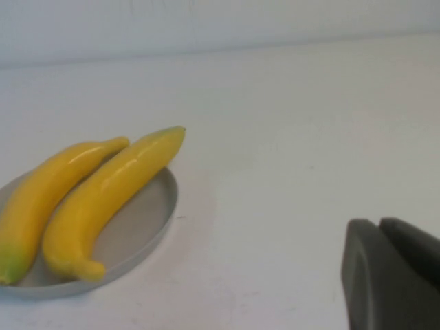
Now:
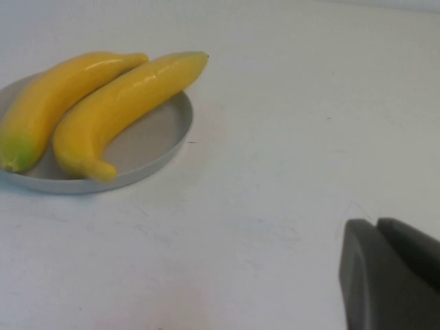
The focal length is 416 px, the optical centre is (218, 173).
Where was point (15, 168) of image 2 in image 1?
[7, 281]
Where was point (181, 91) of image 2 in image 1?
[164, 167]
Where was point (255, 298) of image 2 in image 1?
out of view
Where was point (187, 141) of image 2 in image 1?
[176, 218]
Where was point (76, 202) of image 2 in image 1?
[71, 304]
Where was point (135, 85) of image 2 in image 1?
[117, 173]
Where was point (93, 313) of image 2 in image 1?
out of view
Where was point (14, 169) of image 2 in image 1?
[6, 282]
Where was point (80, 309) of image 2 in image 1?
out of view
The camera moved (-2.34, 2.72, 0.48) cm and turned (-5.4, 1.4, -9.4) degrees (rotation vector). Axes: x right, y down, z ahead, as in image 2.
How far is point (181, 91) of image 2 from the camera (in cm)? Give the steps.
Match in image 1: (164, 167)
Lens distortion: small
With the camera's turn undone = (164, 167) rotated by (5.4, -1.4, 9.4) degrees = (158, 118)
Disparity in y = 118 - 91 = 27 px
Pixels from centre = 118 - 173 = -55 px
Depth = (focal length · move down - pixels from centre · move ahead) / disparity = (416 · 2.72 - (-55) · 0.48) / 27 = (1131.52 - (-26.4)) / 27 = 1157.92 / 27 = 42.9 cm
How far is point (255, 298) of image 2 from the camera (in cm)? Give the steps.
Match in image 1: out of view, so can't triangulate
Estimated depth ≈ 26.8 cm
